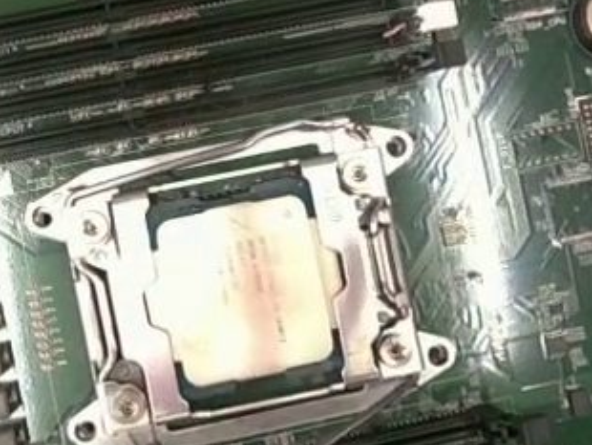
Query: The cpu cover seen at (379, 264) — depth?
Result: 19.8 centimetres.
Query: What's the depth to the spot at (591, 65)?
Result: 21.2 centimetres.
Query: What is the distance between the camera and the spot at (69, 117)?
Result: 19.0 centimetres.
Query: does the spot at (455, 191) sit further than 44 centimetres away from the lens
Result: No.
